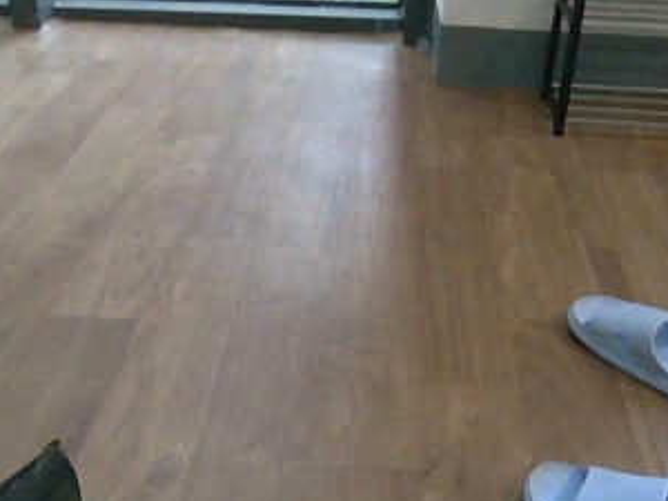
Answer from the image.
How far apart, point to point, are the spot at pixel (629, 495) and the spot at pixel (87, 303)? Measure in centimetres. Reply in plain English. Around 61.8 cm, point to point.
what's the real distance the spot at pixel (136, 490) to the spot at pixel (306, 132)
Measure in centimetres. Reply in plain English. Roughly 81.0 cm.
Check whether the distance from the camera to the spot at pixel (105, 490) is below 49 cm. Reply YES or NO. NO.
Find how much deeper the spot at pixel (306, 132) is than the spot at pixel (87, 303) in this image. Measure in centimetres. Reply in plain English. The spot at pixel (306, 132) is farther by 44.4 cm.
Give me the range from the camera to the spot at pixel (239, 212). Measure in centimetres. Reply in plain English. It's 120.8 cm away.
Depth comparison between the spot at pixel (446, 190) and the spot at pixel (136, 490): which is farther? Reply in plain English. I think the spot at pixel (446, 190).
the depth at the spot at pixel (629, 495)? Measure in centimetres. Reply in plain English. Around 68.8 cm.
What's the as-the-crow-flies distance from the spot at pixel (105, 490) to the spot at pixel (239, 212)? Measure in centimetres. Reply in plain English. They're about 52.3 cm apart.
